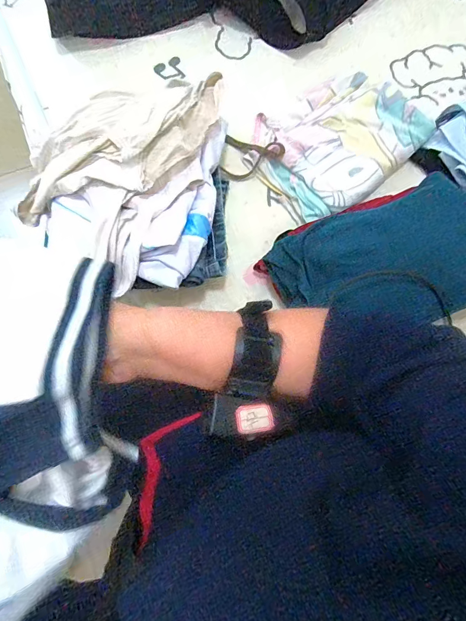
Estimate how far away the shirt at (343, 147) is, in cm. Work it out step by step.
Edge pixels: (265, 185), (422, 112)
Physical size ~ 26.8 cm
Apparent size = sqrt((422 - 265)**2 + (185 - 112)**2) = 173 px
Focal length ~ 370 px
Depth = focal length * physical size / apparent size = 370 * 26.8 / 173 = 57.3 cm
